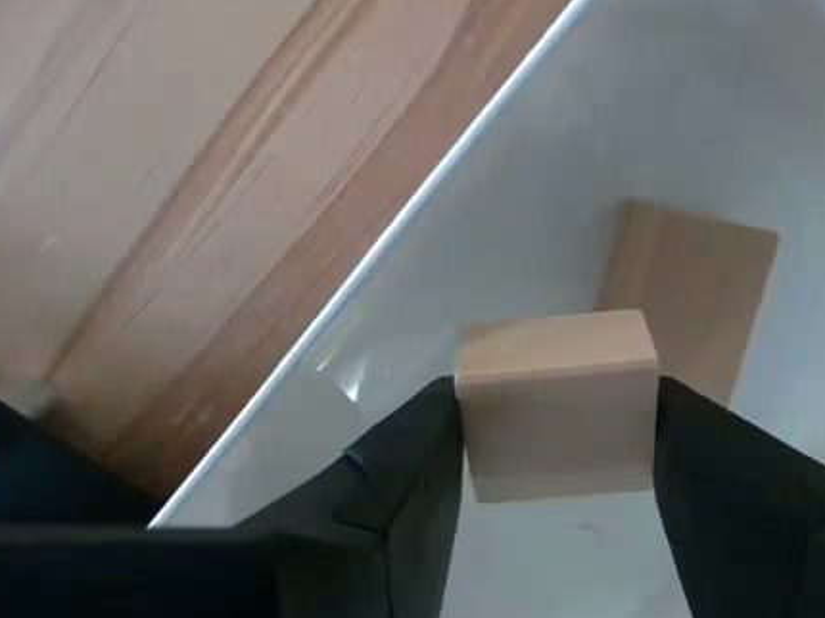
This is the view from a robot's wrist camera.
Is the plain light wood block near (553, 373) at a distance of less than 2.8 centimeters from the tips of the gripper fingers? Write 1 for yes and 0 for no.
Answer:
1
